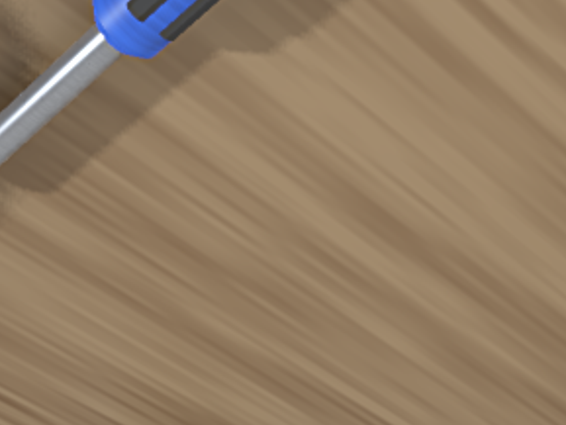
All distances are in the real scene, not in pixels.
The distance of pixel (359,404) from pixel (91,47) is about 14.9cm.
Comparing pixel (91,47) and pixel (228,300), the more distant object is pixel (228,300).
In the depth comparison of pixel (237,396) and pixel (429,155), the closer one is pixel (429,155).
